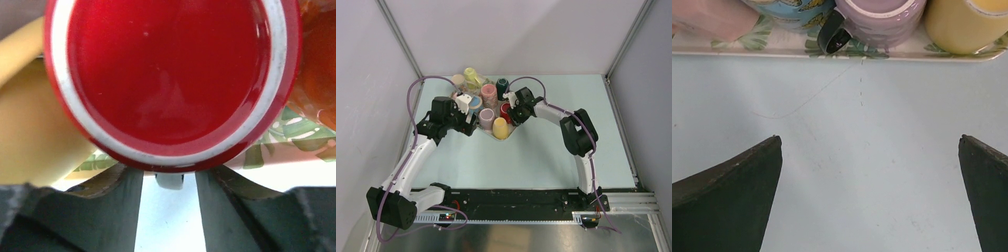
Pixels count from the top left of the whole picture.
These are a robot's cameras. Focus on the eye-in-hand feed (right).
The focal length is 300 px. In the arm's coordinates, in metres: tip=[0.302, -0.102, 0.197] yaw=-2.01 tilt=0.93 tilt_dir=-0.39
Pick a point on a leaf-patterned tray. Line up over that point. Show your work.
Leaf-patterned tray: at (777, 46)
Going straight down, the gripper lands at: (884, 131)
Gap right in the image ≈ -0.119 m
Gap up in the image ≈ 0.096 m
Image right, in the arm's axes = (cos(yaw), sin(yaw)) = (cos(-2.01), sin(-2.01)) = (-0.425, -0.905)
Image up, in the arm's axes = (-sin(yaw), cos(yaw)) = (0.905, -0.425)
Move = gap right × image right + gap up × image up = -0.119 × (-0.425, -0.905) + 0.096 × (0.905, -0.425) = (0.137, 0.067) m
Target = tip + move = (0.302, -0.102) + (0.137, 0.067) = (0.439, -0.035) m
Length of the move = √(0.137² + 0.067²) = 0.153 m
Lined up before the move (within 0.02 m)? 0.153 ≥ 0.02, so no
